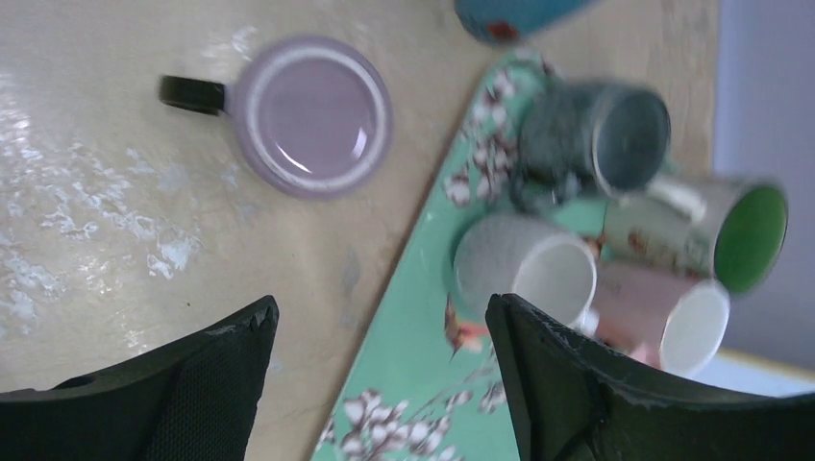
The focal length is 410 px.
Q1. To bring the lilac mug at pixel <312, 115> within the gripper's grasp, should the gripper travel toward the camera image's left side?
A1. yes

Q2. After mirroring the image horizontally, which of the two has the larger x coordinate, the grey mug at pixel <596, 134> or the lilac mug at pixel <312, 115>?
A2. the lilac mug

